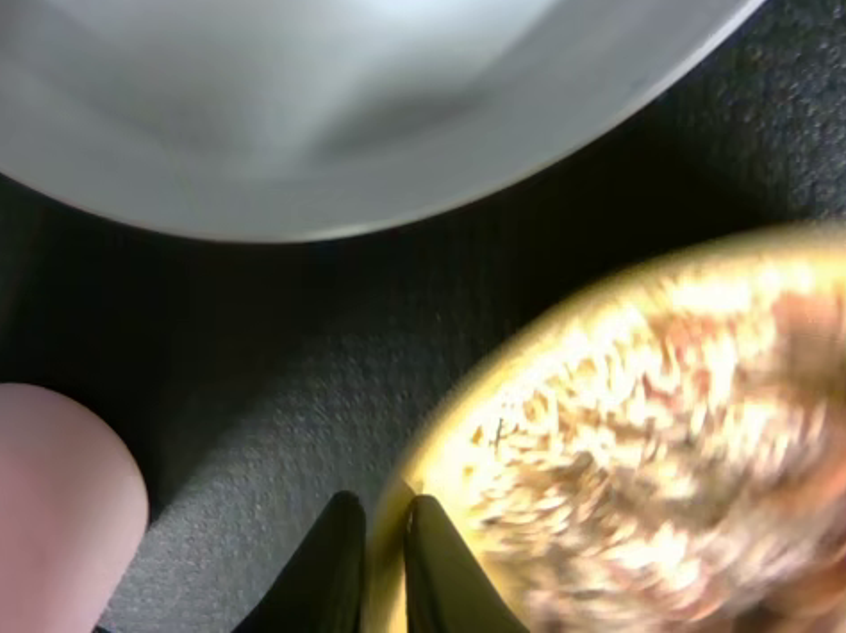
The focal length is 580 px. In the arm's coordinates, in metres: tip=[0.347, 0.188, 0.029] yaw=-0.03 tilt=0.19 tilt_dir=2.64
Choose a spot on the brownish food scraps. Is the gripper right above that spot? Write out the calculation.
Brownish food scraps: pixel (673, 457)
Where the gripper would land: (411, 414)
Offset right in the picture ≈ 0.050 m
Offset up in the picture ≈ 0.005 m (measured in the arm's xy plane; from this camera angle, the point appears below the landing spot)
Picture right, in the arm's axes = (cos(yaw), sin(yaw)) = (cos(-0.03), sin(-0.03)) = (1.000, -0.030)
Picture up, in the arm's axes = (-sin(yaw), cos(yaw)) = (0.030, 1.000)
Move = offset right × picture right + offset up × picture up = 0.050 × (1.000, -0.030) + 0.005 × (0.030, 1.000) = (0.050, 0.004) m
Target = tip + move = (0.347, 0.188) + (0.050, 0.004) = (0.397, 0.192) m
Length of the move = √(0.050² + 0.004²) = 0.050 m
Lined up (within 0.02 m)? 0.050 ≥ 0.02, so no
